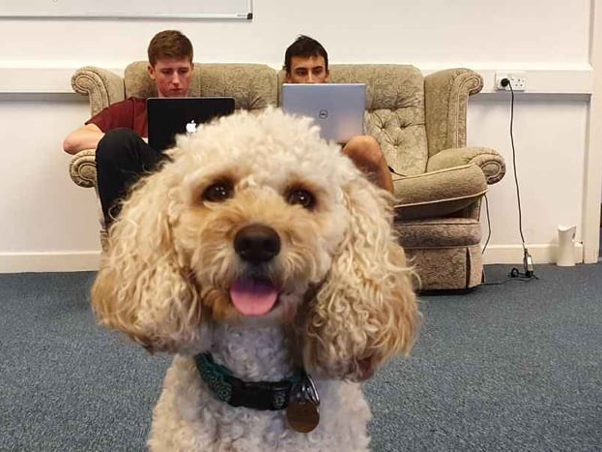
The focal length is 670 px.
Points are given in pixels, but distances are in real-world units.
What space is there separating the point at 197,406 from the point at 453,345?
133cm

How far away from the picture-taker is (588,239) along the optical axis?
3.87m

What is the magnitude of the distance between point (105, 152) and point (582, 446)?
64.4 inches

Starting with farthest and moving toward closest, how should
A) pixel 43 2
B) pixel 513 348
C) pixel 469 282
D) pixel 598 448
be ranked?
pixel 43 2 > pixel 469 282 > pixel 513 348 > pixel 598 448

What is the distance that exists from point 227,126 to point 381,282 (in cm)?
29

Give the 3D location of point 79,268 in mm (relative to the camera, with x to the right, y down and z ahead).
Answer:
(-1196, 230, 3616)

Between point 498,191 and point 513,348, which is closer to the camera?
point 513,348

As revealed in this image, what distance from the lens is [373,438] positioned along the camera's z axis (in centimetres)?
142

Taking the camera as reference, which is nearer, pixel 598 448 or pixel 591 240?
pixel 598 448

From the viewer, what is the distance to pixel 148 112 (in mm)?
2336

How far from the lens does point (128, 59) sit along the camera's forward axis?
11.6 ft

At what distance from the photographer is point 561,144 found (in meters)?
3.86

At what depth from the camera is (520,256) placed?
381 cm

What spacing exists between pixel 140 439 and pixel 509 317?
1.52 m

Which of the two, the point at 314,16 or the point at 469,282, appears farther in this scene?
the point at 314,16

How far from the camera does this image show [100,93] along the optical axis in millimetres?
3105

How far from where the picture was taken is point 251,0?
3.57 meters

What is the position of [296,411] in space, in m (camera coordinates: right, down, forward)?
(-0.01, 0.24, 0.89)

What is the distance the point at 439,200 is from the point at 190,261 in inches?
82.7

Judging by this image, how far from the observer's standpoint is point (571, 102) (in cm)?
383

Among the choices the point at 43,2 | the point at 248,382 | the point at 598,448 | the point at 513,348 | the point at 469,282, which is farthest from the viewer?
the point at 43,2

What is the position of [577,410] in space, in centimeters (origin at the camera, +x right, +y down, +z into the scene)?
(64, 42, 156)

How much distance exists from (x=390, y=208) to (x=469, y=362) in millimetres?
1034
